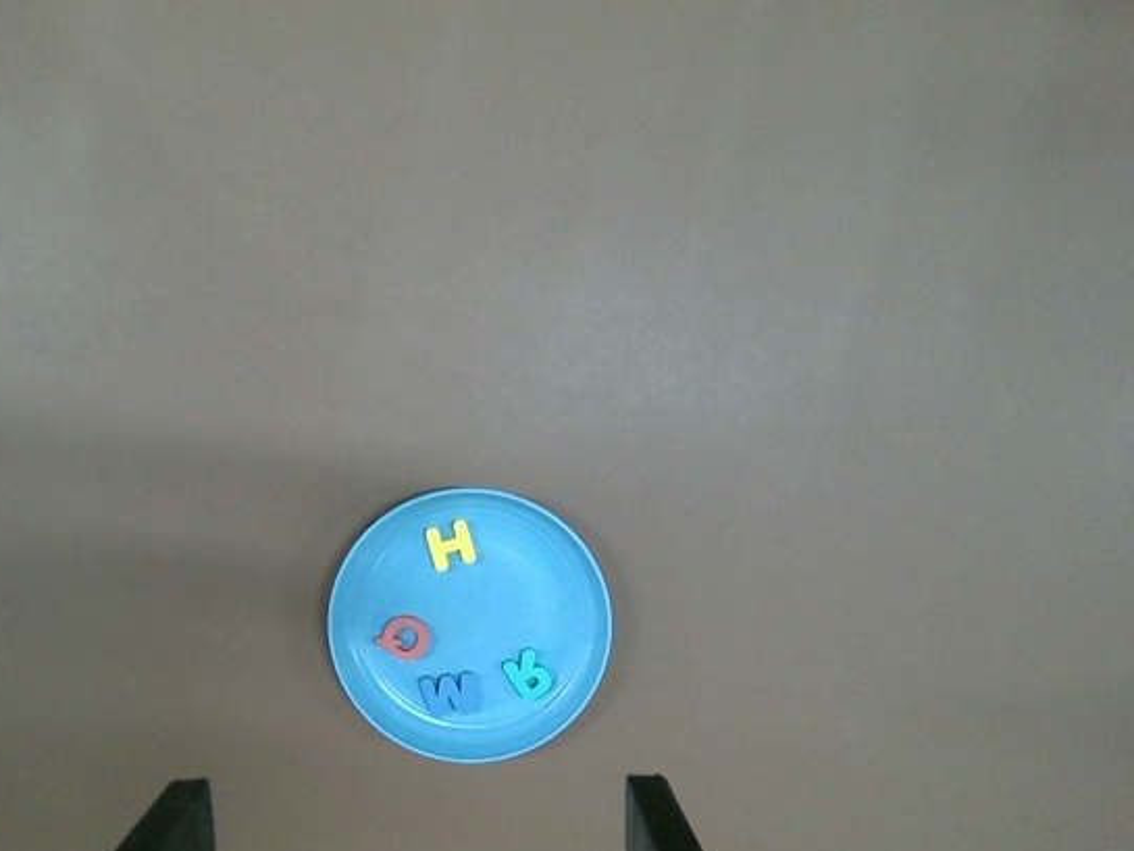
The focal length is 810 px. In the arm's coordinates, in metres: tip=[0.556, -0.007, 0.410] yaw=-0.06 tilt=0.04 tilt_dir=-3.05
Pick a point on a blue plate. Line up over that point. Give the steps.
Blue plate: at (471, 604)
Spot straight below the gripper: (473, 517)
Error right in the picture ~ -0.002 m
Error up in the picture ~ -0.063 m
Picture right, in the arm's axes = (cos(yaw), sin(yaw)) = (cos(-0.06), sin(-0.06)) = (0.998, -0.060)
Picture up, in the arm's axes = (-sin(yaw), cos(yaw)) = (0.060, 0.998)
Move = error right * picture right + error up * picture up = -0.002 * (0.998, -0.060) + (-0.063) * (0.060, 0.998) = (-0.006, -0.063) m
New position = tip + move = (0.556, -0.007) + (-0.006, -0.063) = (0.550, -0.070) m
Length of the move = sqrt((-0.006)**2 + (-0.063)**2) = 0.063 m
Already lined up (within 0.02 m)? 0.063 >= 0.02, so no
